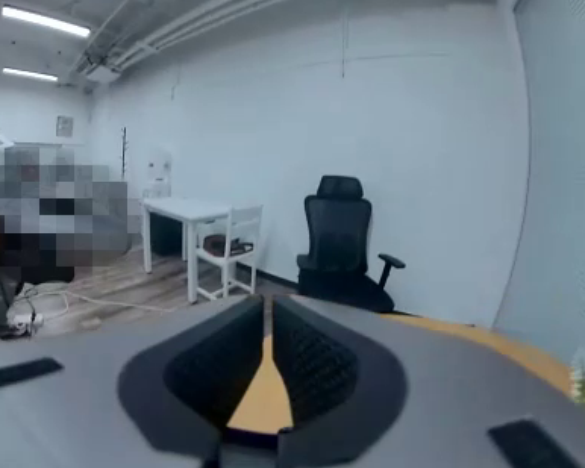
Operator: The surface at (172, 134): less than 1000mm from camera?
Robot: Nope
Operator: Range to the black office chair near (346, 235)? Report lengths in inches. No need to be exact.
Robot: 69in
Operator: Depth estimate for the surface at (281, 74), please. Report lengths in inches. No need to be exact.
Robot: 75in
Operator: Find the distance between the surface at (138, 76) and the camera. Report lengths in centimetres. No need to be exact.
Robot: 306cm
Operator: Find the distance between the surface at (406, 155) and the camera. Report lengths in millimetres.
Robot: 1604mm
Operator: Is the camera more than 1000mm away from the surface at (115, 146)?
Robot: Yep
